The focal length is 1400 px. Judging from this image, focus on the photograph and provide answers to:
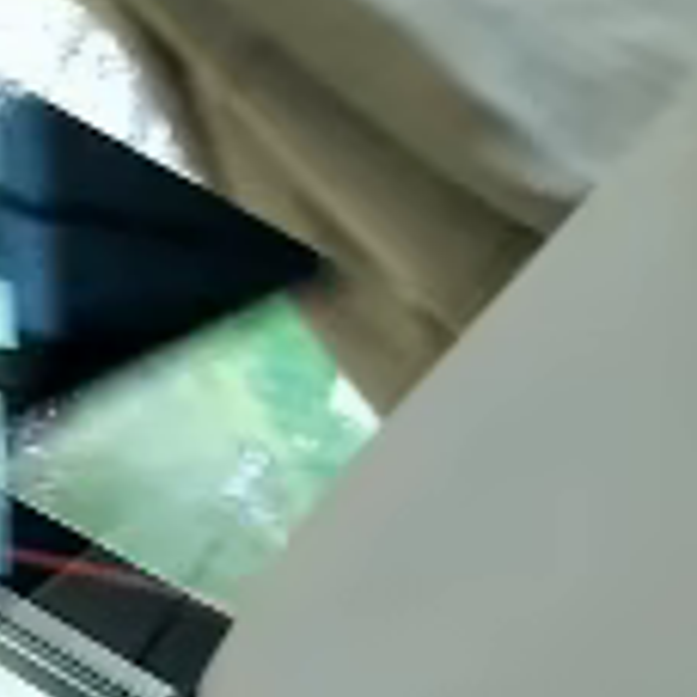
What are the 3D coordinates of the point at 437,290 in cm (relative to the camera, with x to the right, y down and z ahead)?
(2.4, -1.6, 40.5)

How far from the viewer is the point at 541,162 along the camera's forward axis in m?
0.387

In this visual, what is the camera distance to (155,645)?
0.492m

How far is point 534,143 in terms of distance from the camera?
387 millimetres

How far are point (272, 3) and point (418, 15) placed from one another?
0.046 metres

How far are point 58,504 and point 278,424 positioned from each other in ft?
0.341

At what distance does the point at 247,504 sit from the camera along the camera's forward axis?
1.495 ft

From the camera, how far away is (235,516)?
1.507 ft

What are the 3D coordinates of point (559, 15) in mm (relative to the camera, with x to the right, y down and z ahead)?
(51, -82, 380)

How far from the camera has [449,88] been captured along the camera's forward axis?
0.396 meters

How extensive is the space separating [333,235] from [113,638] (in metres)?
0.180

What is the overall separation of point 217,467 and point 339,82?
12.8 centimetres

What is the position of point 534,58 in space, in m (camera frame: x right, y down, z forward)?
(0.046, -0.073, 0.385)

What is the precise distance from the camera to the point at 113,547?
48.9 cm

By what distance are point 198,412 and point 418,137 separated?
11.7 cm

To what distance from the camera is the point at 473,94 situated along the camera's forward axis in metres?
0.393

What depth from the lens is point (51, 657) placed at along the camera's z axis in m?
0.518

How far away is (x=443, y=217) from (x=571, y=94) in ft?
0.149
